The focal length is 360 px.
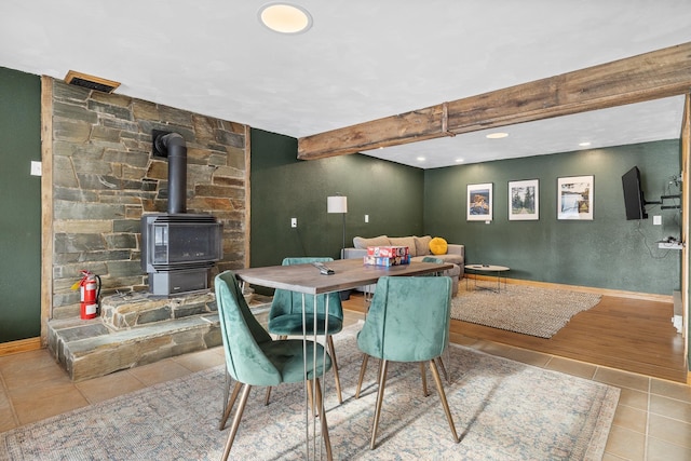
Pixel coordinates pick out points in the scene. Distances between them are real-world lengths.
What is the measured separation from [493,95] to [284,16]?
81.6 inches

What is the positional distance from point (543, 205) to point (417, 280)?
5.77m

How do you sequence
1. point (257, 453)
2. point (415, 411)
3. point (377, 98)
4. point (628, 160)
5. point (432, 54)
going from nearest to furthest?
1. point (257, 453)
2. point (415, 411)
3. point (432, 54)
4. point (377, 98)
5. point (628, 160)

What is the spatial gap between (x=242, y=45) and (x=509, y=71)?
82.1 inches

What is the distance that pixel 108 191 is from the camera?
349 cm

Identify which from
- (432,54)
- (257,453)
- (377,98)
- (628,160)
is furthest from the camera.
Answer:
(628,160)

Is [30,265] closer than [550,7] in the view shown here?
No

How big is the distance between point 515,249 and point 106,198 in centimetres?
654

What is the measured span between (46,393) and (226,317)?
1777 millimetres

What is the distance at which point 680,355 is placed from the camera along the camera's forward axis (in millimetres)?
3121

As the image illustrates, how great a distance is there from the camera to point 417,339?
185 centimetres

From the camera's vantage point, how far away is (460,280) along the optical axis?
709 centimetres

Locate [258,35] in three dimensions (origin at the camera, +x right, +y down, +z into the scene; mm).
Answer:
(-579, -1301, 2402)

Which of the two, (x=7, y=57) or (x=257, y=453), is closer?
(x=257, y=453)

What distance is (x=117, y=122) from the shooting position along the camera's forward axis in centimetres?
354

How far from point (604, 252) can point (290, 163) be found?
5238 mm

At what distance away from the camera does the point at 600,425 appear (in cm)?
203

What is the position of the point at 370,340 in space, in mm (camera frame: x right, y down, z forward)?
(135, 584, 1914)

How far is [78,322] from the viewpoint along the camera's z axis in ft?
10.4

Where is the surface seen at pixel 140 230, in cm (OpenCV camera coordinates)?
(-208, 0, 367)

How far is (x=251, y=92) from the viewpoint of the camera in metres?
3.45

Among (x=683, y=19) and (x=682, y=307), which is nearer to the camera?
(x=683, y=19)

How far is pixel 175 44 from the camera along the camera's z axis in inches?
99.8
